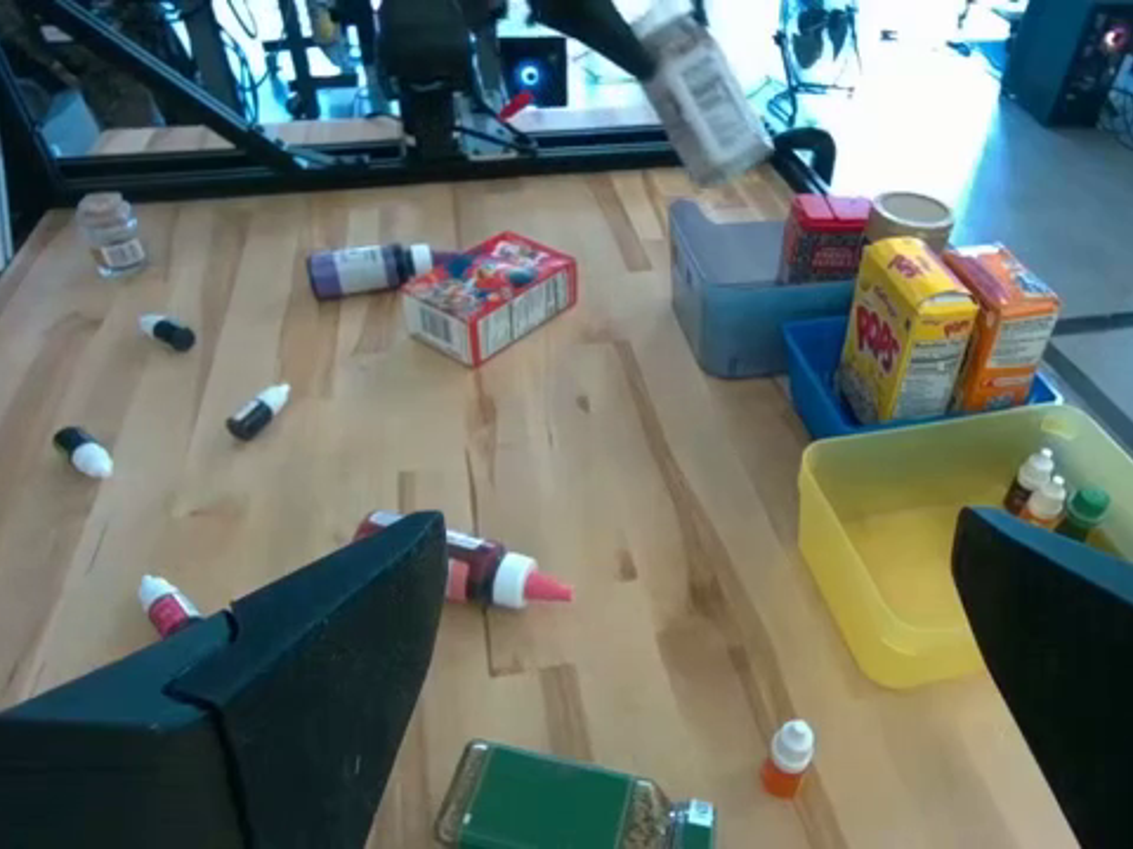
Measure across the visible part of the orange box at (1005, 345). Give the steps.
True size ~ 9.7 cm
Opposite edges: (998, 247), (1010, 407)
Size in pixels = sqrt((1010 - 998)**2 + (407 - 247)**2) = 160 px
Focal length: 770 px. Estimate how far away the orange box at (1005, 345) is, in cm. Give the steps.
Depth = focal length * true size / size in pixels = 770 * 9.7 / 160 = 46.7 cm
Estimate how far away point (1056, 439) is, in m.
0.46
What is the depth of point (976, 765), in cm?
35.6
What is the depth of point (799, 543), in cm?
45.1
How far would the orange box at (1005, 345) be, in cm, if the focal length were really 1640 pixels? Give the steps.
Depth = focal length * true size / size in pixels = 1640 * 9.7 / 160 = 99.4 cm
